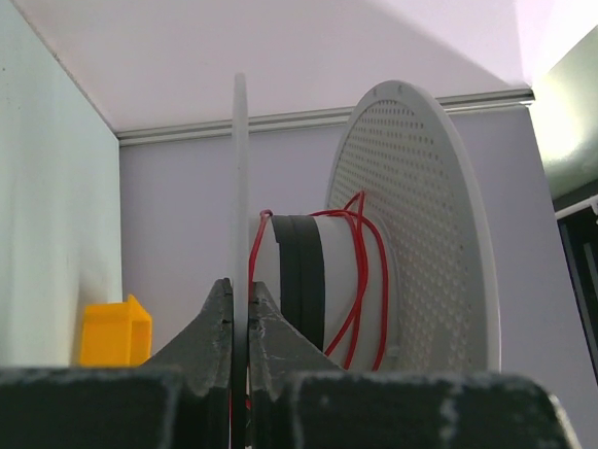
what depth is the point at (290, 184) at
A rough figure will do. The depth at the point at (290, 184) is 100 cm.
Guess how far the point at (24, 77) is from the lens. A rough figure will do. The distance between the lens and the point at (24, 77) is 56 cm.
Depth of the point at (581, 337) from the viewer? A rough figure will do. The photo places the point at (581, 337) at a depth of 96 cm.
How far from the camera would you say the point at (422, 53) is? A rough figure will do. The point at (422, 53) appears at a camera distance of 86 cm.
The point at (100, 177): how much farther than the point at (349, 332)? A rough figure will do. Relative to the camera, the point at (100, 177) is deeper than the point at (349, 332) by 63 cm.
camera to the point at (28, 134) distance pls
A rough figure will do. The depth of the point at (28, 134) is 55 cm.
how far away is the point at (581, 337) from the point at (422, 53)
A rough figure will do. distance from the point at (422, 53) to the point at (581, 337) is roughly 65 cm
